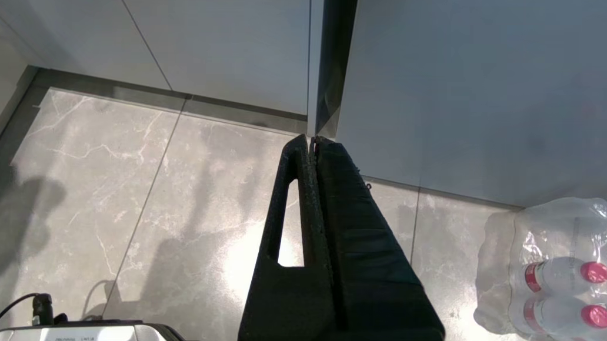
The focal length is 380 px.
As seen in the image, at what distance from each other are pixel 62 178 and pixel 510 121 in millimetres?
891

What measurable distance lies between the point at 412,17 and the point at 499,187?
445 millimetres

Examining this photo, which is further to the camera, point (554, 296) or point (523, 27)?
point (554, 296)

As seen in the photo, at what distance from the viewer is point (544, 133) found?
0.544 m

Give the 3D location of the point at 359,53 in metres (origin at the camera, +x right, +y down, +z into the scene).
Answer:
(0.069, -0.147, 0.478)

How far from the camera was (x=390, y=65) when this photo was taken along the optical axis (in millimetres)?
486

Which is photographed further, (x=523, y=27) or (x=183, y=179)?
(x=183, y=179)

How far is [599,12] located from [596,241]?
0.412 m

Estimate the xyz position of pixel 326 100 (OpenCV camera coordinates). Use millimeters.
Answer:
(43, -139, 751)

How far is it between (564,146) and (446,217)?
0.953 feet

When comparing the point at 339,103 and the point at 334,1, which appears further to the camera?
the point at 339,103

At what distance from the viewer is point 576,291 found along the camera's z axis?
23.54 inches

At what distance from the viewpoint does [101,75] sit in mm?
806

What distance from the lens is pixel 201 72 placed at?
722 millimetres

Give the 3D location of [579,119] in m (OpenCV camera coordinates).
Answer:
(0.353, -0.066, 0.500)

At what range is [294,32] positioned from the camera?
1.890ft

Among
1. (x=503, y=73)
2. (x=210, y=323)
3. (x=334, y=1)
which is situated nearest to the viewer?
(x=503, y=73)

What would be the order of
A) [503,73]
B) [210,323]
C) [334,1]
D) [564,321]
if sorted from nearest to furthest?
1. [503,73]
2. [334,1]
3. [564,321]
4. [210,323]

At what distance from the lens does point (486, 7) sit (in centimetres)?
37.8

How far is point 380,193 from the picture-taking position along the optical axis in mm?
826

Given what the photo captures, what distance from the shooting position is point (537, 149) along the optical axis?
22.91 inches

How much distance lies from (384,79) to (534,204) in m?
0.461

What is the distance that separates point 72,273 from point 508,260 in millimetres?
892
